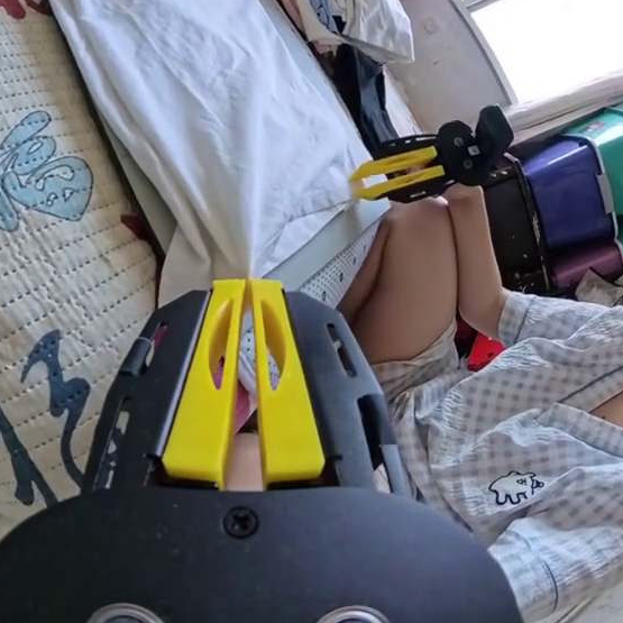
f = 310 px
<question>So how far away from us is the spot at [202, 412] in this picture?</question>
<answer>About 7.2 cm from the camera.</answer>
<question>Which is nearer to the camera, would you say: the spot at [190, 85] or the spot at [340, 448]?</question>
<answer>The spot at [340, 448] sits closer.</answer>
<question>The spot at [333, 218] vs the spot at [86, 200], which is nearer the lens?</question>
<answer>Closer: the spot at [86, 200]</answer>
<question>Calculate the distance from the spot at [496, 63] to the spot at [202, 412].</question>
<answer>253.5 cm or so.</answer>
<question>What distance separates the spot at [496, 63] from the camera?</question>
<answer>About 150.9 cm from the camera.</answer>
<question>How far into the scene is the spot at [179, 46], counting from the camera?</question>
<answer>Estimated at 22.0 cm.</answer>
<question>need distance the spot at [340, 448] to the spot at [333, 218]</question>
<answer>I get 37.4 cm.</answer>
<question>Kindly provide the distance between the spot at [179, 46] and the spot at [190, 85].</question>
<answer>That's roughly 5.6 cm.</answer>
